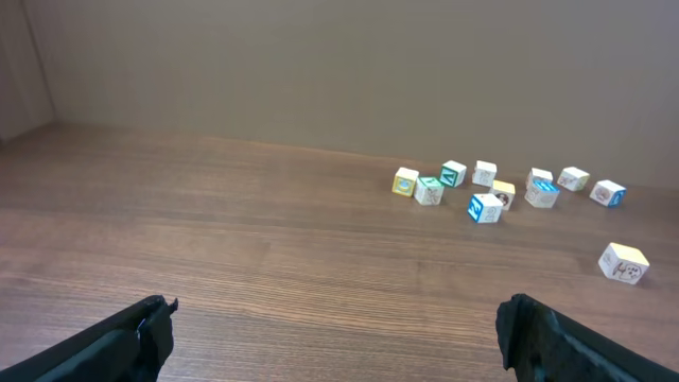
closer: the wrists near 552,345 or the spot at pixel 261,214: the wrists near 552,345
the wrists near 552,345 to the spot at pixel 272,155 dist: 22 inches
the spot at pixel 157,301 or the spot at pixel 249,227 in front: the spot at pixel 157,301
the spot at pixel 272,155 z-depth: 23 inches
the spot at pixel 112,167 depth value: 20 inches
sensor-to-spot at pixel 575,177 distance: 23 inches
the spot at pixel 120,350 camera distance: 3 inches
